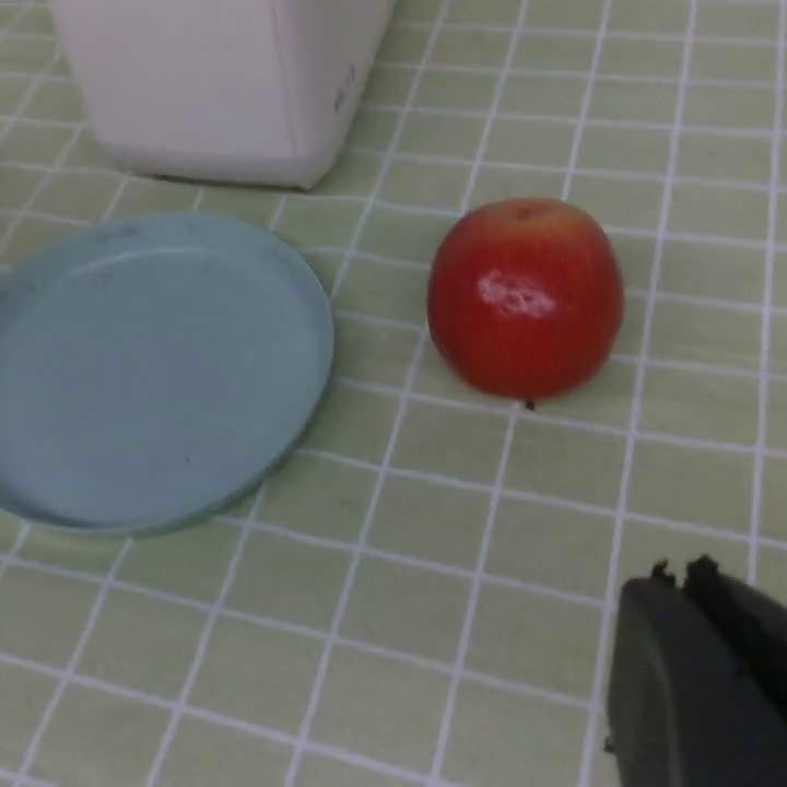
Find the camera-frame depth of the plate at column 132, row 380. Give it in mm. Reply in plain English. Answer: The camera sees the plate at column 132, row 380 at a depth of 471 millimeters.
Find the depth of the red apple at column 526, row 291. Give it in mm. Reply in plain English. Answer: The camera sees the red apple at column 526, row 291 at a depth of 377 millimeters.
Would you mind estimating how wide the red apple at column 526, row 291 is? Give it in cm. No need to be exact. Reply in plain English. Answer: The width across the red apple at column 526, row 291 works out to 8 centimeters.
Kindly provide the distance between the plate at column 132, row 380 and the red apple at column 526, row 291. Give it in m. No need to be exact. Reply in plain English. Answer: The plate at column 132, row 380 and the red apple at column 526, row 291 sit about 0.19 meters from each other.
